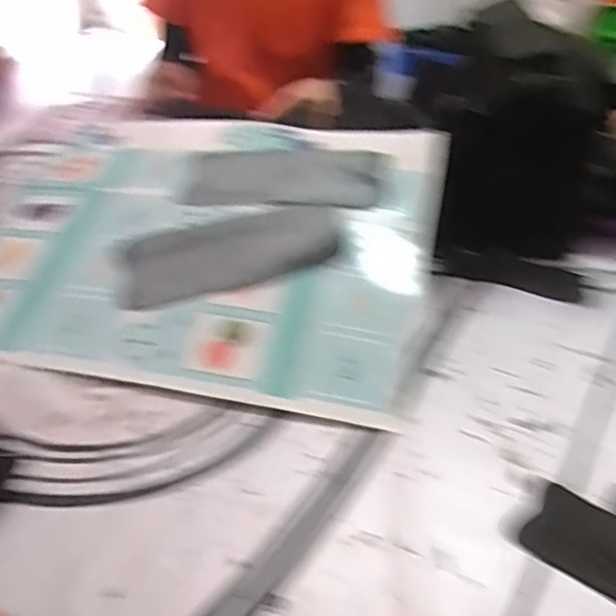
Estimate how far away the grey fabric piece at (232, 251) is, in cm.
62.7
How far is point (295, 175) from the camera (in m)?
0.69
